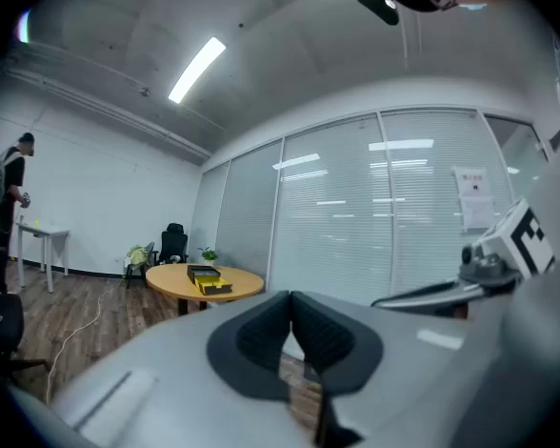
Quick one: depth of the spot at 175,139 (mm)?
2194 mm

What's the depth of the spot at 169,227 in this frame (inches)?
99.5 in

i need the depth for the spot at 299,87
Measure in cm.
168.0 cm

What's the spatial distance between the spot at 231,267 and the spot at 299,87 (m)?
2.844 m

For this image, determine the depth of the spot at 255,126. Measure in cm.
208.3 cm

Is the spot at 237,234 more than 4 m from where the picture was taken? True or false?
false

